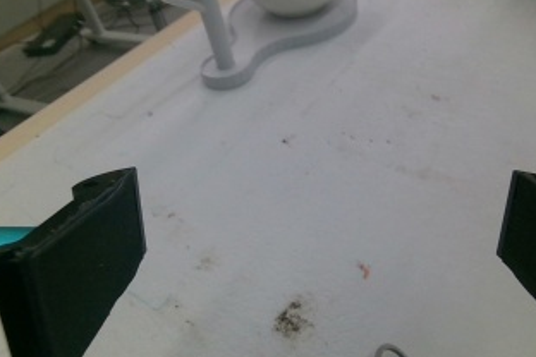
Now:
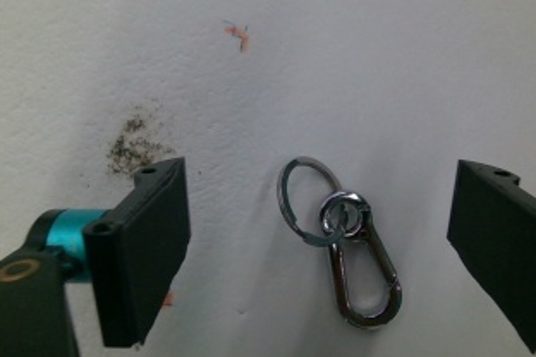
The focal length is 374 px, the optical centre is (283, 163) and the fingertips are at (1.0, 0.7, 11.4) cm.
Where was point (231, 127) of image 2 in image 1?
[351, 320]
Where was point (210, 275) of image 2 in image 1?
out of view
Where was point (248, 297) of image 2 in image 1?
out of view
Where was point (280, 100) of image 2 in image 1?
[384, 311]
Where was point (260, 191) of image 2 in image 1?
out of view
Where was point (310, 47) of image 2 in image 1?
[406, 284]
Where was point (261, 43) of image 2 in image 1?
[377, 276]
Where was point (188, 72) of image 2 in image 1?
[331, 283]
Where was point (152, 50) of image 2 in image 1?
[314, 267]
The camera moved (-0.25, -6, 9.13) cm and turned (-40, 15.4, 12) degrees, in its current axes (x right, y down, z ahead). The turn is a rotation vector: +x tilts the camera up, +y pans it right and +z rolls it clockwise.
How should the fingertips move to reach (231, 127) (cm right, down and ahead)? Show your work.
Match in image 1: (351, 320)
Lens distortion: small
With the camera's turn undone = (351, 320) rotated by (40, -15.4, -12) degrees = (248, 41)
Disparity in y = 41 − 127 = -86 px
Pixels from centre = 41 − 163 = -122 px
Depth = (focal length × move down − pixels from centre × move ahead) / disparity = (374 × (-6) − (-122) × 9.13) / (-86) = (-2244 − (-1113.86)) / (-86) = -1130.14 / (-86) = 13.1 cm
Right of the camera = (x − centre x) × depth / focal length = (231 − 283) × 13.1 / 374 = -1.8 cm
Down from the camera = (y − centre y) × depth / focal length = (127 − 163) × 13.1 / 374 = -1.3 cm
From the fingertips = (right, down, depth) − fingertips = (-1.8, -1.3, 13.1) − (1.0, 0.7, 11.4) = (-2.8, -2.0, 1.7) cm
Between the fingers? no
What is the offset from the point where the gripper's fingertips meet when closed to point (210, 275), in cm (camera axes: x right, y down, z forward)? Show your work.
Match in image 1: out of view, so can't triangulate
Estimated depth ≈ 13.0 cm
Right of the camera = (x − centre x) × depth / focal length = (210 − 283) × 13.0 / 374 = -2.5 cm
Down from the camera = (y − centre y) × depth / focal length = (275 − 163) × 13.0 / 374 = 3.9 cm
From the fingertips = (right, down, depth) − fingertips = (-2.5, 3.9, 13.0) − (1.0, 0.7, 11.4) = (-3.5, 3.2, 1.6) cm
Between the fingers? no
